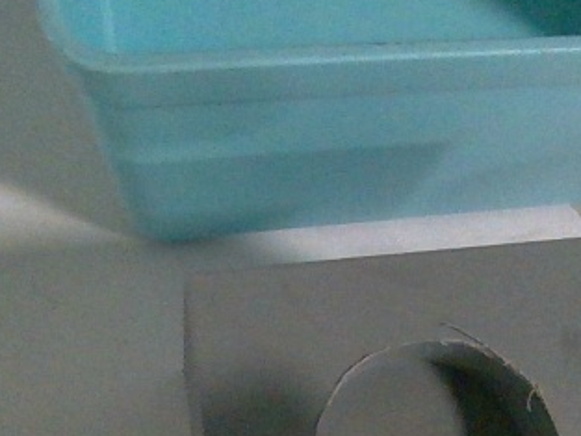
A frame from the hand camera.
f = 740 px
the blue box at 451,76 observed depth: 152 millimeters
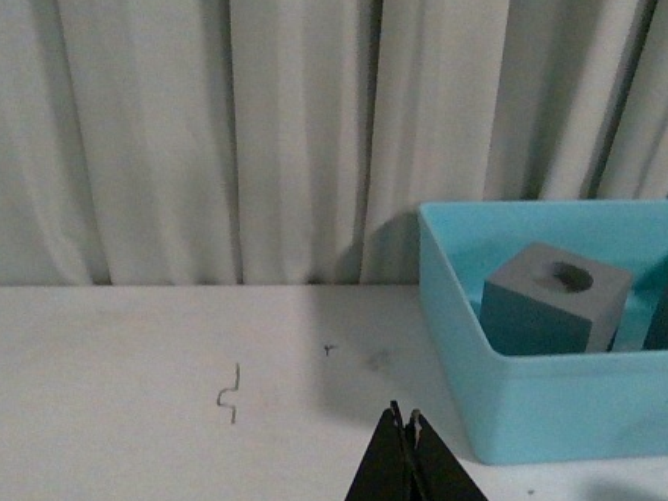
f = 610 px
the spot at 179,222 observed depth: 585 millimeters
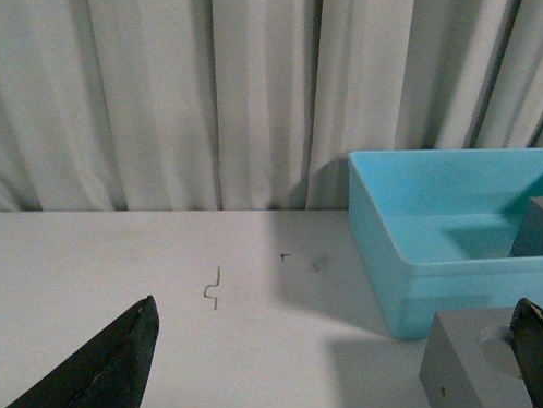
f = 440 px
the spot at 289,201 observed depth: 627 millimeters
